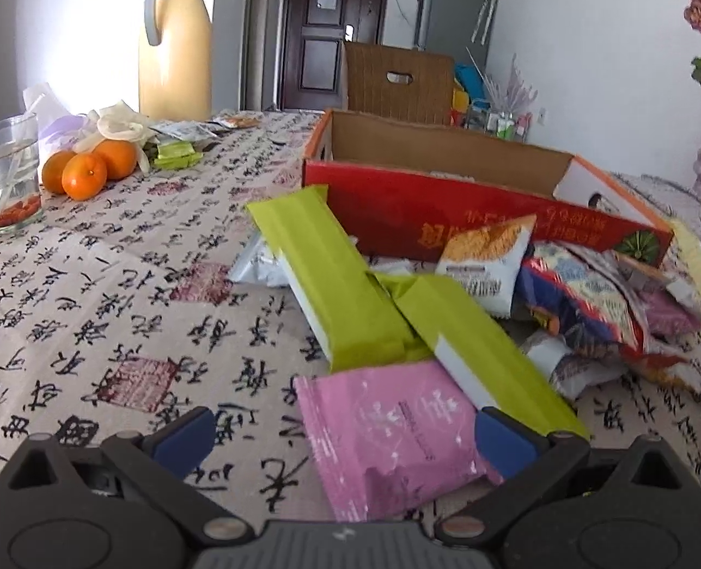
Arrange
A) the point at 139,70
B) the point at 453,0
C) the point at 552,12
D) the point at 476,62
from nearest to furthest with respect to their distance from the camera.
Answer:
the point at 139,70
the point at 552,12
the point at 453,0
the point at 476,62

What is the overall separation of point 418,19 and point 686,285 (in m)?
3.167

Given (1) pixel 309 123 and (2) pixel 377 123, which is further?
(1) pixel 309 123

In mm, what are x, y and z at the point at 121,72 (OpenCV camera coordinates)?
(-1657, -1583, 2337)

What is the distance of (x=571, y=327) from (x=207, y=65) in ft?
2.311

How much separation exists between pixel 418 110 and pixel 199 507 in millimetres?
1374

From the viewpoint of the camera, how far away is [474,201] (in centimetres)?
27.5

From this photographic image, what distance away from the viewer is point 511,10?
2.158m

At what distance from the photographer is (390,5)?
388.1cm

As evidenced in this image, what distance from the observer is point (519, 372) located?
0.167 meters

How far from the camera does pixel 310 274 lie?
0.676 feet

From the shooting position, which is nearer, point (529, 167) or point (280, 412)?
point (280, 412)

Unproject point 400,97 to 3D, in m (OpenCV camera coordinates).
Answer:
(0.164, -0.617, 1.231)

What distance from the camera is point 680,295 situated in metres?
0.261

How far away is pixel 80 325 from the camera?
0.680ft

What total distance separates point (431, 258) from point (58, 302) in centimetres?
27.1

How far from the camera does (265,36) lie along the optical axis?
3577 millimetres

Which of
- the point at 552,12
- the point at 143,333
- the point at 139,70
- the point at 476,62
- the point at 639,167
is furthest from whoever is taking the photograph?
the point at 476,62

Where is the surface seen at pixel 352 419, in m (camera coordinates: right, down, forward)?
(0.001, 0.053, 0.153)

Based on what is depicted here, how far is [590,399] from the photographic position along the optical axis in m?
0.201

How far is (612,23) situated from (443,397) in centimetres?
179.0

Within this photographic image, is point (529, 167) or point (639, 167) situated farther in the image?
point (639, 167)

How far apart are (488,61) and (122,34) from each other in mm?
2715
